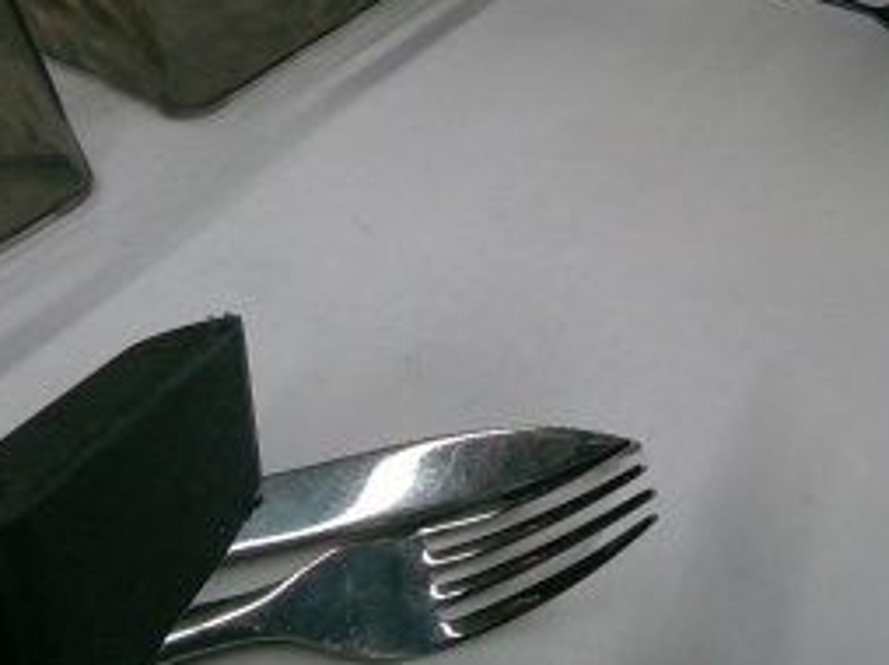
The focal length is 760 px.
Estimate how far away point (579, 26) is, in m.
0.274
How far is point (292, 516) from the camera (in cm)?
14.1
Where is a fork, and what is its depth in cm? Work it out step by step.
Location: (358, 607)
Edges: (391, 539), (422, 654)
Size in the image = √((422 - 391)² + (654 - 539)²) = 119 px
Real size ≈ 2.0 cm
Depth = focal length × real size / size in the image = 760 × 2.0 / 119 = 12.8 cm
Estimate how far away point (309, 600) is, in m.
0.131
